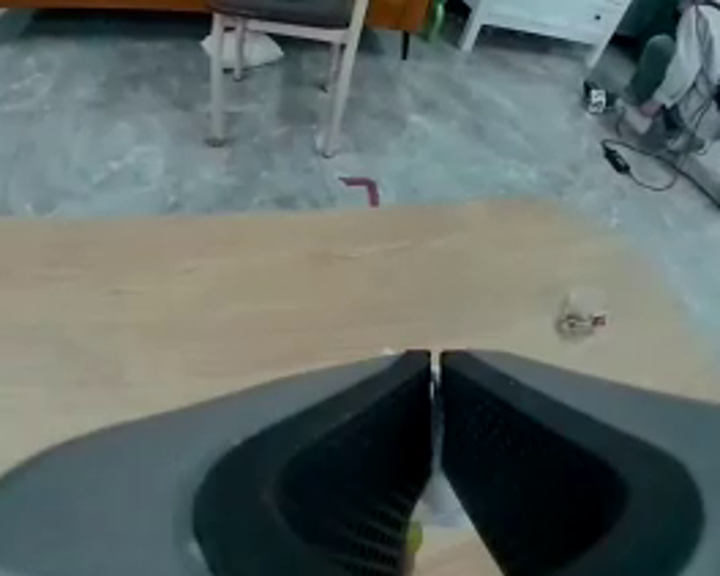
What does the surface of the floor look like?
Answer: It is grey with a mottled, cloudy pattern of lighter and darker patches.
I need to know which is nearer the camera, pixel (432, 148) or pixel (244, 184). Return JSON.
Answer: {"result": "pixel (244, 184)"}
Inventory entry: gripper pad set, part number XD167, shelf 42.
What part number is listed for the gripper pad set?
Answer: The part number listed is XD167.
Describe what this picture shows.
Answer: A gripper with dark fingertips is held over a light wooden table with a small crumpled-looking item on it, and beyond it are a grey floor, a chair and other furniture.
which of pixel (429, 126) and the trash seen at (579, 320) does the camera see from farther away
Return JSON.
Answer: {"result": "pixel (429, 126)"}
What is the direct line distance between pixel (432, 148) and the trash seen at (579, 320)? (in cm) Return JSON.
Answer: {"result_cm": 95.6}
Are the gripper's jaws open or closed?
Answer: Closed, or very nearly so.
